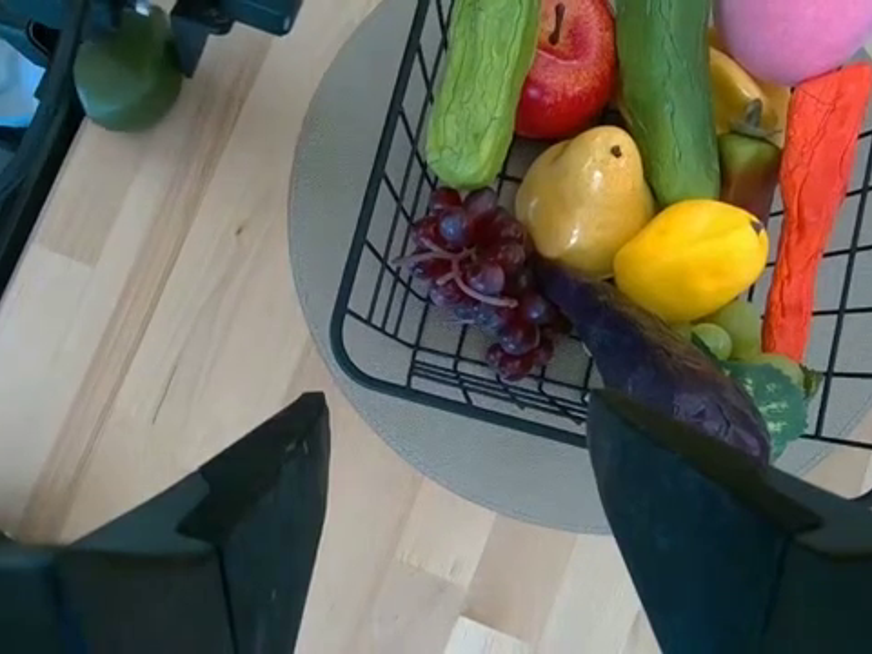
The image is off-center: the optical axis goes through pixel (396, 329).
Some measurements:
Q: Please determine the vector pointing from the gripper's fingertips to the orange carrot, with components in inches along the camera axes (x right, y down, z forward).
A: 7.4, -4.8, 6.0
